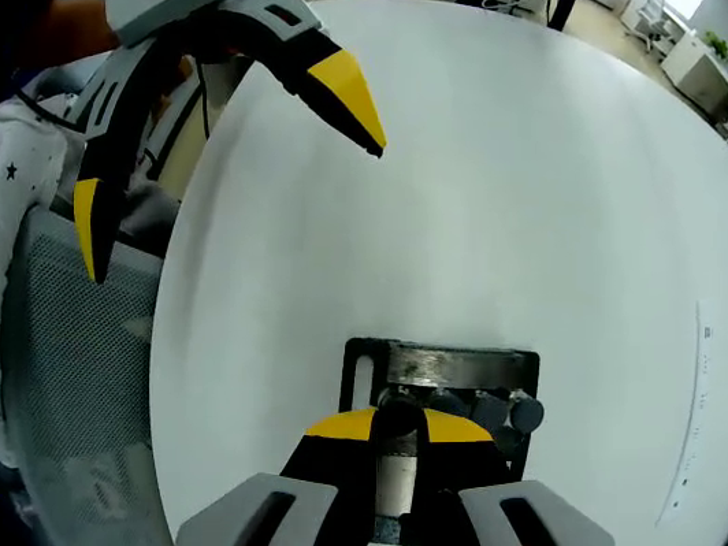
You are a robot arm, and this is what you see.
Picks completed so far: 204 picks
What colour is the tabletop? The tabletop is white.
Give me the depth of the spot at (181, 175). 113.2 cm
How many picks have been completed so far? So far, 204 picks have been completed.
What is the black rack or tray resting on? The black rack or tray is resting on the table.
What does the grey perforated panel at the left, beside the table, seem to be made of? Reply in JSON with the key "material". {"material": "mesh"}
